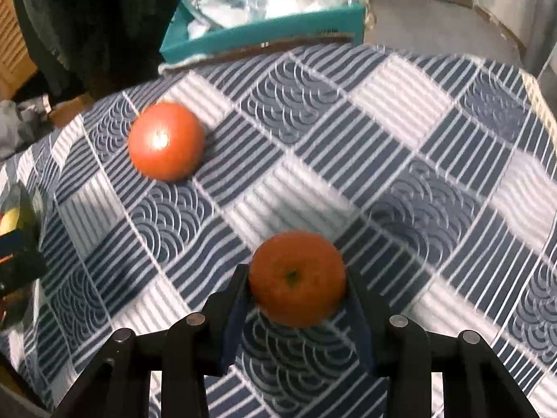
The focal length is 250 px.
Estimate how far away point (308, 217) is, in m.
0.186
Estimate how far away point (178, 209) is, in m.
0.198
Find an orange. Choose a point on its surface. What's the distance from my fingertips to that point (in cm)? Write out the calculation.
Where the fingertips would meet: at (298, 279), depth ≈ 12.9 cm
Orange: at (296, 276), depth ≈ 9.6 cm
Ahead = object depth - fingertip depth = 9.6 - 12.9 = -3.3 cm
Right of the fingertips ≈ -0.1 cm
Down from the fingertips ≈ -1.1 cm
Total distance = sqrt(ahead^2 + right^2 + down^2) = sqrt((-3.3)^2 + (-0.1)^2 + (-1.1)^2) = 3.5 cm
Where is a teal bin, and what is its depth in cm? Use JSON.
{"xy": [346, 19], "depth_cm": 31.7}
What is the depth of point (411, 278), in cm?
15.5
